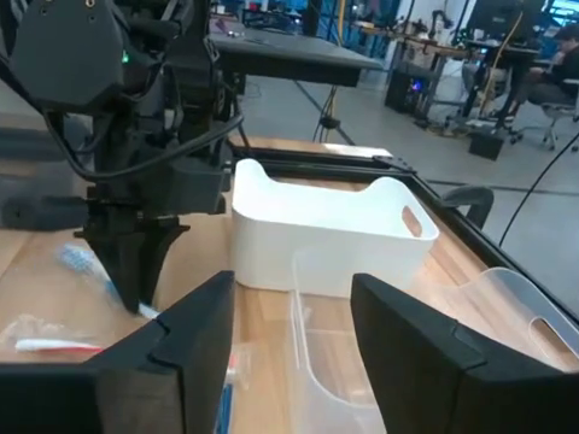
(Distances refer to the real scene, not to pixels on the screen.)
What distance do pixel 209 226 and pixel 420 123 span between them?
4130 mm

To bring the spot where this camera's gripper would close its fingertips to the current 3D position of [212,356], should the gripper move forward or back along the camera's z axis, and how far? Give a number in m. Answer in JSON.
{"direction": "back", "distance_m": 0.031}

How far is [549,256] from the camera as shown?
2.355m

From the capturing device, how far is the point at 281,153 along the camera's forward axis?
2.163 feet

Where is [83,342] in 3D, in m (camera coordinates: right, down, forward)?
(-0.156, 0.096, 0.286)

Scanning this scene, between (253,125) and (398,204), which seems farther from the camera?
(253,125)

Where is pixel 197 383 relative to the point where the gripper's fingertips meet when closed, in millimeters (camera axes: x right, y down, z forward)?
(-20, 10, -41)

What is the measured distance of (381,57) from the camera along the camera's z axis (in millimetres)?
4597

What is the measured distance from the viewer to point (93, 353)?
28.1 centimetres

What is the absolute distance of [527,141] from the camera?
438.2 centimetres

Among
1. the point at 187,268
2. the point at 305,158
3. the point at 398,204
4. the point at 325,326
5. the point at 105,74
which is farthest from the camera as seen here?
the point at 305,158

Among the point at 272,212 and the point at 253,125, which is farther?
the point at 253,125

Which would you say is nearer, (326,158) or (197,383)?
(197,383)

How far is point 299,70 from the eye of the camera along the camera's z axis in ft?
2.930

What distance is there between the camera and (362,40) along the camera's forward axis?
4.635 meters

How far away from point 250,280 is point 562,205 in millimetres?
3413

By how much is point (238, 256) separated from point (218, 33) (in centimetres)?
73.6

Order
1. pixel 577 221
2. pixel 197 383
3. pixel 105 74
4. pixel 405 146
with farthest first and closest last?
1. pixel 405 146
2. pixel 577 221
3. pixel 105 74
4. pixel 197 383

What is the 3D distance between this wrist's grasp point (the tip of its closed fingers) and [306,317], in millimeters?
261

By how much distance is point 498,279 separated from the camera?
1.078 ft

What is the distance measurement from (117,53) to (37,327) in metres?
0.220

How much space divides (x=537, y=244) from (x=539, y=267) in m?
0.283

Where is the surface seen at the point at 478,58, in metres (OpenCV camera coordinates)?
(1.761, -1.485, 3.780)

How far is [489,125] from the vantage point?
12.895 ft

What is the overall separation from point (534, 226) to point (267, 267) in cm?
284.8

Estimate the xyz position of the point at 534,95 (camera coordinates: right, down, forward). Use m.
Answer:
(2.330, -1.154, 3.873)

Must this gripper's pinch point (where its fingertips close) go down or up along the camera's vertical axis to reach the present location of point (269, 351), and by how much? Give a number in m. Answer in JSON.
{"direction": "down", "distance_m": 0.090}
